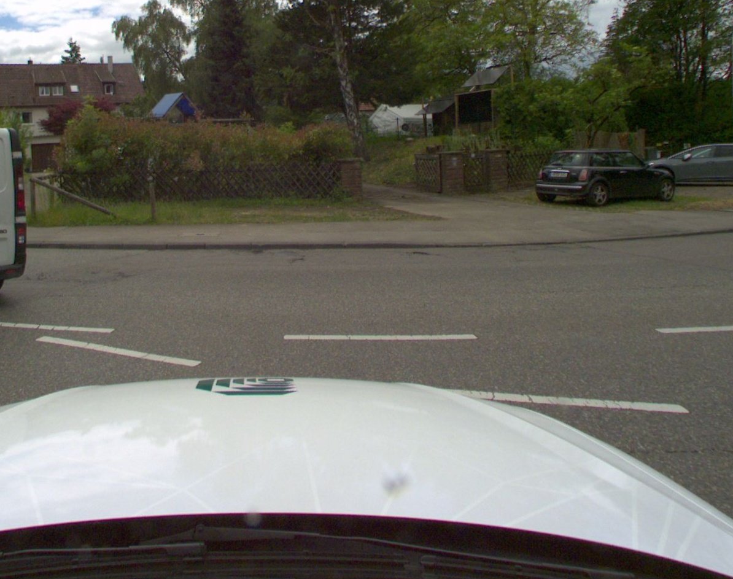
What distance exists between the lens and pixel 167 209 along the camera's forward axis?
1333 centimetres

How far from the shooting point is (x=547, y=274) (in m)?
8.21

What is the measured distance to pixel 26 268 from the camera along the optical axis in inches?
224

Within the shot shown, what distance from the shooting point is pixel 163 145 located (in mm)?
14047

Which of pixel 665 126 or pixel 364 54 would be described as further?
pixel 665 126

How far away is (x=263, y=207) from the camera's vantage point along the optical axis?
1477 centimetres

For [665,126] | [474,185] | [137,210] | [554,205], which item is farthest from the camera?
[665,126]

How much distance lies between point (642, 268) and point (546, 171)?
834 centimetres

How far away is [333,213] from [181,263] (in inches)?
238

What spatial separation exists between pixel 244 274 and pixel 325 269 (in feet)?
3.67

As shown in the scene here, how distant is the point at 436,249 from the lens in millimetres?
10320

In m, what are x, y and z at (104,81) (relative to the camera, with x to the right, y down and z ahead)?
(-26.27, -19.93, 53.76)

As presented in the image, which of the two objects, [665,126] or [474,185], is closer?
[474,185]

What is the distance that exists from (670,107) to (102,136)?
104 feet

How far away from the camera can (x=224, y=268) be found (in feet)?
26.9

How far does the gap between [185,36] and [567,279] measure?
1433 inches

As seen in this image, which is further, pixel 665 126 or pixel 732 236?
pixel 665 126

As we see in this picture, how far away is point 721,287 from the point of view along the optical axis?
7553mm

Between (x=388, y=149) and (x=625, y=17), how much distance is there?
18.3 m

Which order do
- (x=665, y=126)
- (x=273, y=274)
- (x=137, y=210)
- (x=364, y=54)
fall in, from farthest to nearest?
(x=665, y=126), (x=364, y=54), (x=137, y=210), (x=273, y=274)

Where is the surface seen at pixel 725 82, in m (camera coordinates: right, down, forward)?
(17.28, -10.25, 32.29)

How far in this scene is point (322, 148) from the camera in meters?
16.1

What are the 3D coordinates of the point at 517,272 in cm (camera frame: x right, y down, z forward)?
(183, -26, 829)
